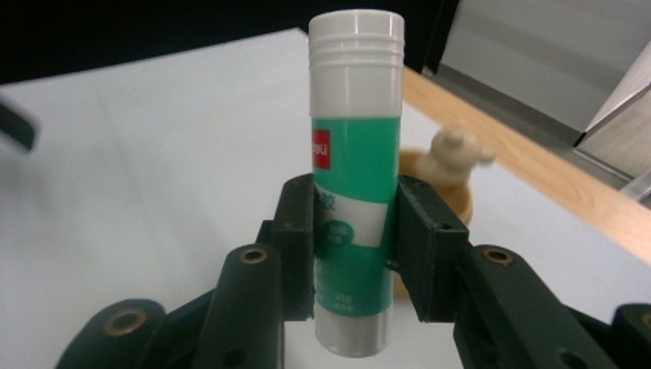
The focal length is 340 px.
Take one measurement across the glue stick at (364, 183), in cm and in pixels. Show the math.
Real size ≈ 2.1 cm
Edge pixels: (315, 183), (396, 183)
Size in the image = 396 − 315 = 81 px
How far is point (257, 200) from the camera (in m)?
0.28
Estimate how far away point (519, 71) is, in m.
1.32
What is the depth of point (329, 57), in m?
0.08
